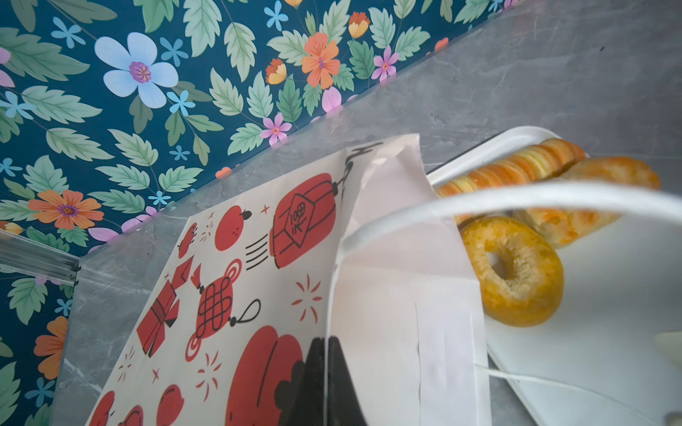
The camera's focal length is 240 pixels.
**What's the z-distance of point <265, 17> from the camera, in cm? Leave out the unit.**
34.4

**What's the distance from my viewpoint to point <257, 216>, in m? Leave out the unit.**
0.189

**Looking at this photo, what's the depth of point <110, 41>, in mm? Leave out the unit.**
295

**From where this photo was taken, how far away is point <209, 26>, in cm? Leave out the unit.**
32.5

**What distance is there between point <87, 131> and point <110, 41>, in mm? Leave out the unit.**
128

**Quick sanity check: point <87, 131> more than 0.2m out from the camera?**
Yes

